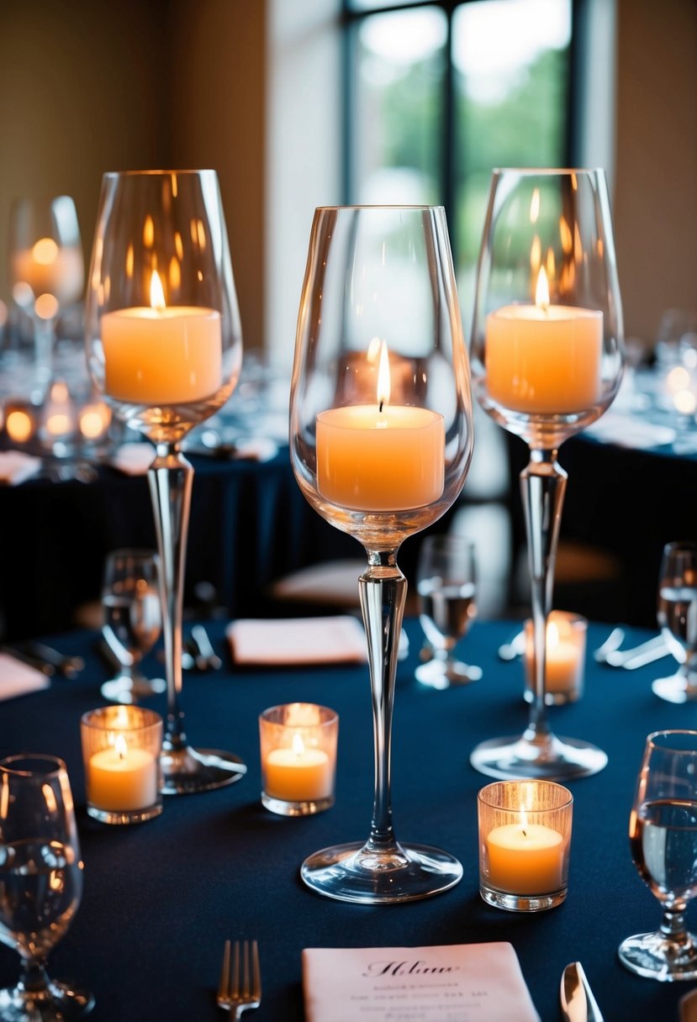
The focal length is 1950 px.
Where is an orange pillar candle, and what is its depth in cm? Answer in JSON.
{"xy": [544, 355], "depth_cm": 127.4}
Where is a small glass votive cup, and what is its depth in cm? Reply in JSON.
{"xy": [525, 845], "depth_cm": 108.8}
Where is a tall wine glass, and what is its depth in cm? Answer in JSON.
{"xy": [382, 462], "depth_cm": 107.9}
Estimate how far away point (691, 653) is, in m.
1.440
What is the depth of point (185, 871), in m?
1.131
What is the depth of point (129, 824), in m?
1.196
